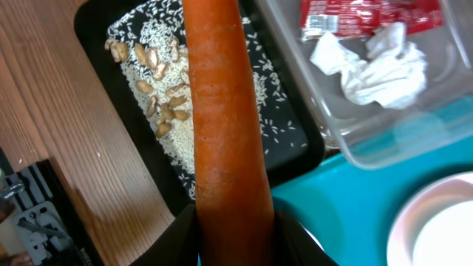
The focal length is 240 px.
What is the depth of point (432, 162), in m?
0.27
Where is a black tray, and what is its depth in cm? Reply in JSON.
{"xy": [100, 12], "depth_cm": 28.9}
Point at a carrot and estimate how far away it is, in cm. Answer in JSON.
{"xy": [235, 213], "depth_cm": 7.9}
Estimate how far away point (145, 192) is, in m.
0.32
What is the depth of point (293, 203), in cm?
29.6
